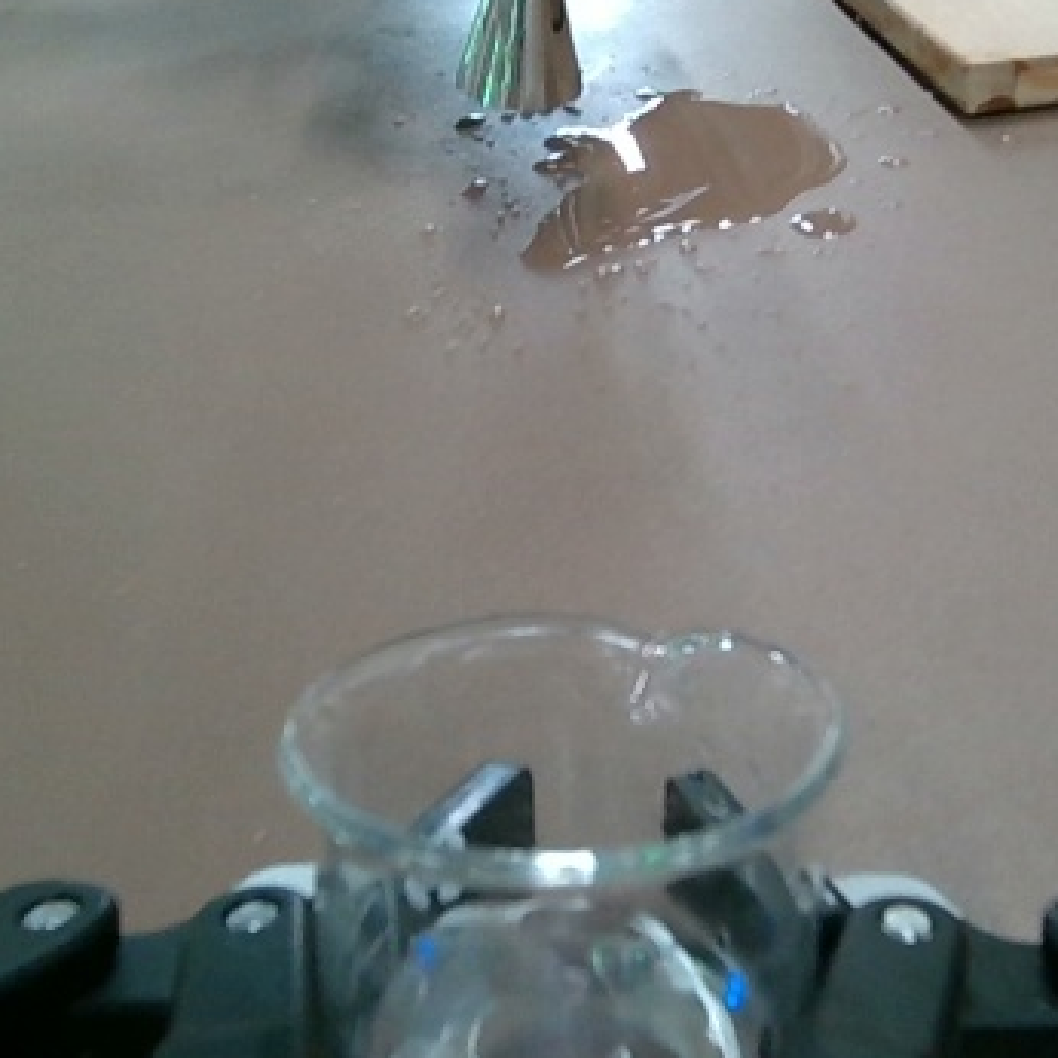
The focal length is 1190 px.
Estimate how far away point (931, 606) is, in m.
0.196
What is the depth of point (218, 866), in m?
0.166
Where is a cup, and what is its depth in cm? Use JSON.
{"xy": [561, 802], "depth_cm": 16.0}
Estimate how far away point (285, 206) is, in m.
0.364
